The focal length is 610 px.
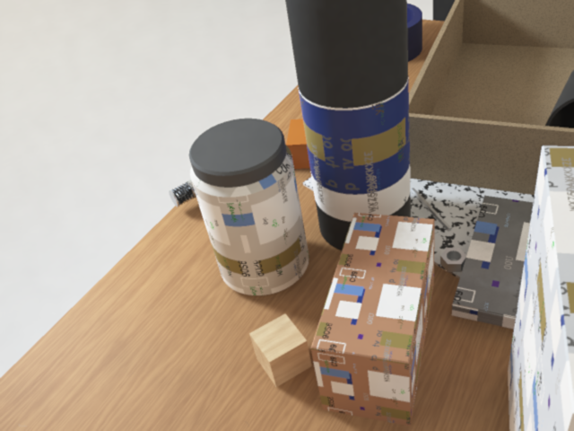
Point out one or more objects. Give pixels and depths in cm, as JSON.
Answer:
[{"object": "block", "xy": [281, 349], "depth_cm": 45.7}, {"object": "box", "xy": [377, 319], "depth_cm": 41.1}, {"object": "jar", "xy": [250, 205], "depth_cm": 47.0}, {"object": "nut", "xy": [451, 255], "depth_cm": 53.7}]

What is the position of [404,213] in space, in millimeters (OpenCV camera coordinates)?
(105, -2, 550)

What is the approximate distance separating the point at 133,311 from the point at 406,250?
0.837ft

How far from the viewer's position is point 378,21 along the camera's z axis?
16.54 inches

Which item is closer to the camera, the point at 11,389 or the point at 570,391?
the point at 570,391

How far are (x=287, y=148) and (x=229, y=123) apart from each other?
0.053 metres

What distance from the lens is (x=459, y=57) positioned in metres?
0.799

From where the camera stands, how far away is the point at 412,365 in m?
0.403

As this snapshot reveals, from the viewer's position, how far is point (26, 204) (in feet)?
6.899

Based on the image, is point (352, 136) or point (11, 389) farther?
point (11, 389)

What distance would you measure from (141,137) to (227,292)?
1870 mm

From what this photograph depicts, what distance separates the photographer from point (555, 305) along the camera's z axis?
255mm

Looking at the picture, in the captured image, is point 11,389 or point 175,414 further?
point 11,389

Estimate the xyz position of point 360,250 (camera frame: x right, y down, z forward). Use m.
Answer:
(0.056, 0.027, 0.461)

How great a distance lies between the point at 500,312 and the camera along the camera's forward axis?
1.553 ft

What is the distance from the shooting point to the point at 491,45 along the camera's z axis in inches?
31.88

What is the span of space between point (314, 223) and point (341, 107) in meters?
0.171

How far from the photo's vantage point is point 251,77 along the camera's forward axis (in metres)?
2.550
